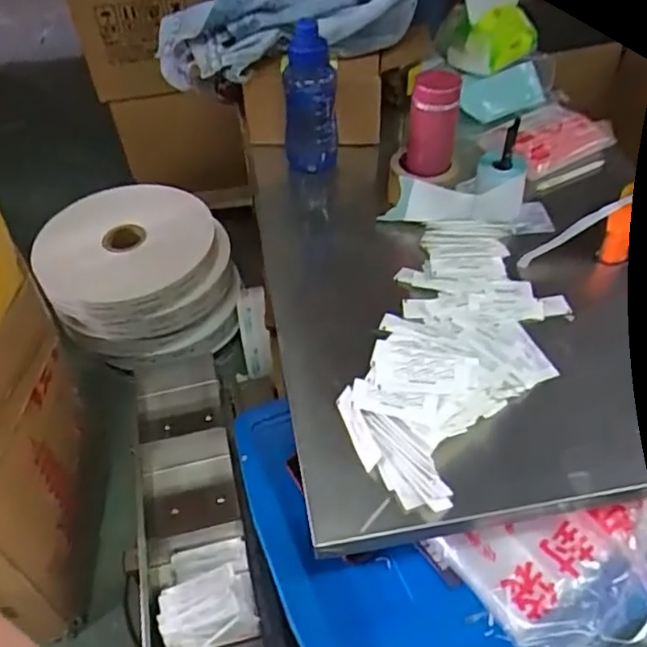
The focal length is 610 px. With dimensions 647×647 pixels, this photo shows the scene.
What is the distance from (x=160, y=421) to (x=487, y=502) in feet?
2.240

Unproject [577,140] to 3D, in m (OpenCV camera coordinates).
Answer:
(0.425, -0.306, 1.029)

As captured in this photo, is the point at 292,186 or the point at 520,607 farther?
the point at 292,186

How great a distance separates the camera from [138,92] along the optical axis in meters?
1.555

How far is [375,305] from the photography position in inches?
33.39

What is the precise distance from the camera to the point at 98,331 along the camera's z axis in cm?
130.9

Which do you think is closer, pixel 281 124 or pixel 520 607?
pixel 520 607

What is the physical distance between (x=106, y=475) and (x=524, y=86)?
1129 millimetres

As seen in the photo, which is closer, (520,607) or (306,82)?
(520,607)

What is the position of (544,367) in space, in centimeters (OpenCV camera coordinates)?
(25.7, 5.1, 71.6)

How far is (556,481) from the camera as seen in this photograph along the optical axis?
63.1 centimetres

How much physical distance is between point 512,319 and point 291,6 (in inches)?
23.36

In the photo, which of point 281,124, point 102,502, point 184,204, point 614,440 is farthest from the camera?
point 184,204

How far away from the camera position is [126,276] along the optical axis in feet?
4.281

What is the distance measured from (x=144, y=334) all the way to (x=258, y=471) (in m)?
0.587

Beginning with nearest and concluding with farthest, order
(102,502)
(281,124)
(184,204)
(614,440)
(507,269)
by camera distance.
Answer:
(614,440)
(507,269)
(281,124)
(102,502)
(184,204)

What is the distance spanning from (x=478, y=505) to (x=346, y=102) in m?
0.686

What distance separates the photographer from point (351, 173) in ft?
3.634

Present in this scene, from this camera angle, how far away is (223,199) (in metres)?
1.806

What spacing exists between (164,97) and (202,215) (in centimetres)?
35.5

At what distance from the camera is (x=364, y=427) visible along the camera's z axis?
0.649 m

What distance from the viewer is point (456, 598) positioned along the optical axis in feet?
2.373

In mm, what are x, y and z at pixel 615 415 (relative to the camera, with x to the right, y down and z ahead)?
(317, 99, 666)
